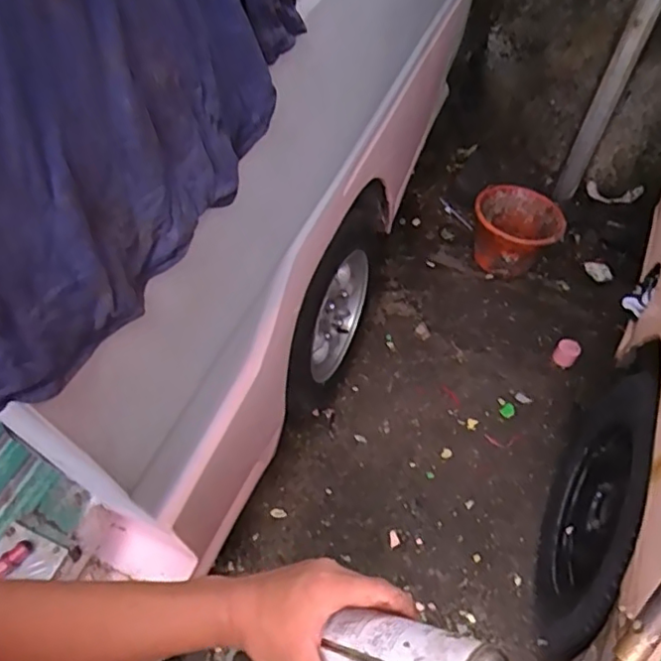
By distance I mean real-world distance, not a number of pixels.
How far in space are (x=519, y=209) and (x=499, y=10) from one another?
0.574 m

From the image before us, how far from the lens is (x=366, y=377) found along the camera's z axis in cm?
159.6

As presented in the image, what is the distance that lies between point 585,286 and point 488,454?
2.195 feet

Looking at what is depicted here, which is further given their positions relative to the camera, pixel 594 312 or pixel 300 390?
pixel 594 312

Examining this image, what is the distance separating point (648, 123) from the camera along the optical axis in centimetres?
180.5

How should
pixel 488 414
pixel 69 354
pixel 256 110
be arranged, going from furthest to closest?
pixel 488 414 > pixel 256 110 > pixel 69 354

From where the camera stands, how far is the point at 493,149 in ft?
6.630

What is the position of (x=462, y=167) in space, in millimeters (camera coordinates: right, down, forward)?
(439, -546, 1965)

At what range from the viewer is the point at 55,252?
472 millimetres

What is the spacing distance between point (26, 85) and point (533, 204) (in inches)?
65.28

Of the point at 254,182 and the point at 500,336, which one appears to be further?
the point at 500,336

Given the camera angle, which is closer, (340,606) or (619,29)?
(340,606)

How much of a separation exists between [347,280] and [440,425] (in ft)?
1.500

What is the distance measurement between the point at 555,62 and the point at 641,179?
0.495m

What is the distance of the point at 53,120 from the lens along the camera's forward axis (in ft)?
1.487

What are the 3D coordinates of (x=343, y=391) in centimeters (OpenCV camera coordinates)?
(3.6, 16.4, 157.8)

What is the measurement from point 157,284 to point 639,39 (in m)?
1.547

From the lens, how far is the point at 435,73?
1357 mm

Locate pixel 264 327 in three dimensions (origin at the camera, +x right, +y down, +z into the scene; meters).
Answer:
(-0.103, -0.005, 0.914)

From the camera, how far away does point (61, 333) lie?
0.508m

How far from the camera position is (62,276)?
1.600 ft

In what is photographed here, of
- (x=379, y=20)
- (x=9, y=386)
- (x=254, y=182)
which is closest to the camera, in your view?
(x=9, y=386)

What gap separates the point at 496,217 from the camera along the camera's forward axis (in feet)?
6.191
